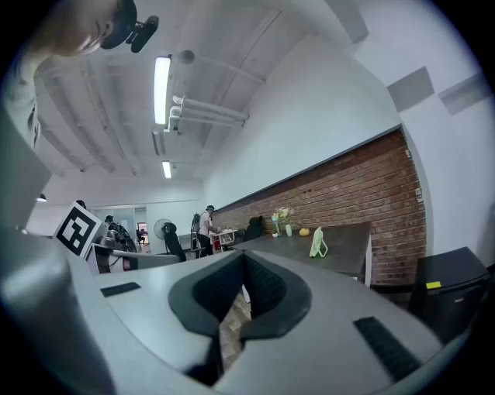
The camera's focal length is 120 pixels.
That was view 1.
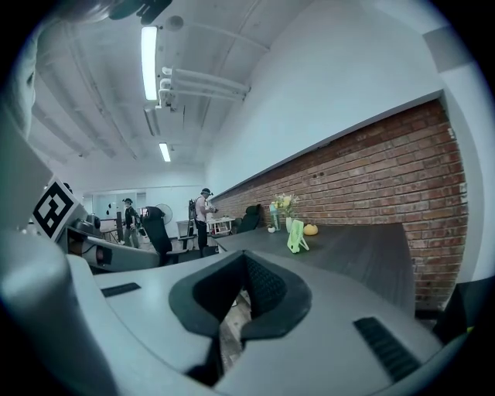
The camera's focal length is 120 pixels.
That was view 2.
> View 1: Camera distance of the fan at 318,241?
0.59 meters
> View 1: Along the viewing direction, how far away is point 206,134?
2.71 meters
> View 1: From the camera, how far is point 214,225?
4.91 meters
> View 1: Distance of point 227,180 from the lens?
2.93 meters
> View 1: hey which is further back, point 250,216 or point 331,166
point 250,216
